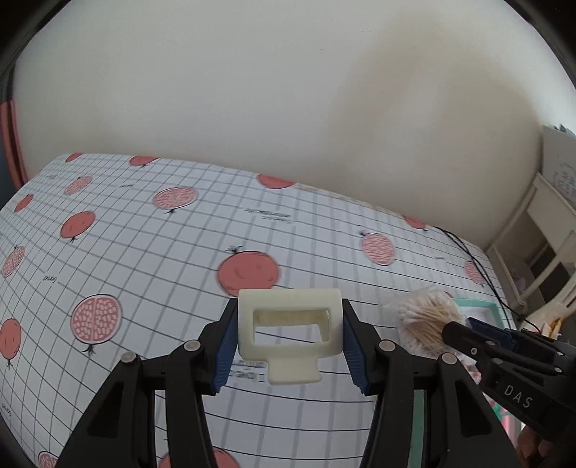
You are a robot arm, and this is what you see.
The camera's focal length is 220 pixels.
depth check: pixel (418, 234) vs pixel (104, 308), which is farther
Pixel (418, 234).
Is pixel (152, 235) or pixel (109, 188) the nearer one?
Pixel (152, 235).
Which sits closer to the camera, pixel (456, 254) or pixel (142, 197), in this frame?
Pixel (142, 197).
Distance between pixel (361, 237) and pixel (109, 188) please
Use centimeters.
About 44.5 centimeters.
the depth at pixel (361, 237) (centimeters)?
About 32.7 centimeters.
